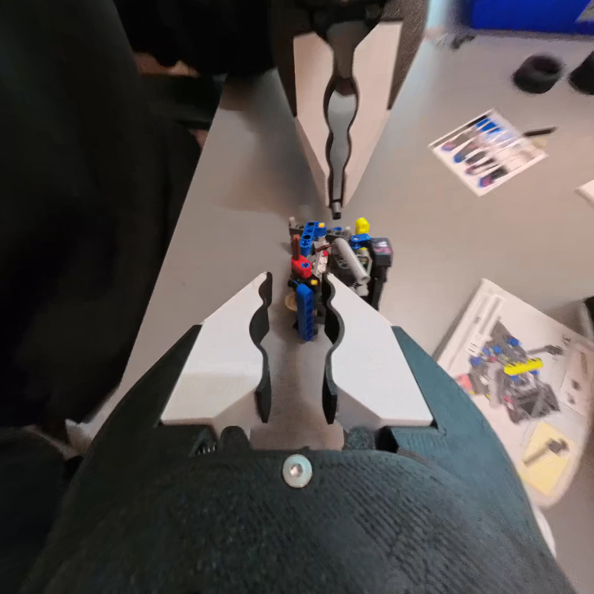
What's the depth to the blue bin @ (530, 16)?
~29.2 cm
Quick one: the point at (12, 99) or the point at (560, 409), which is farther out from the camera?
the point at (560, 409)
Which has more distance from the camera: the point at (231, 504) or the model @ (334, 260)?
the model @ (334, 260)
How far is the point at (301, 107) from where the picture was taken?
~16.8 cm
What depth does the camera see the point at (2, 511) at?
~18.4 cm
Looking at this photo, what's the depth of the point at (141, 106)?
~22.6 cm
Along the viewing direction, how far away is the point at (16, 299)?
~17.3 cm
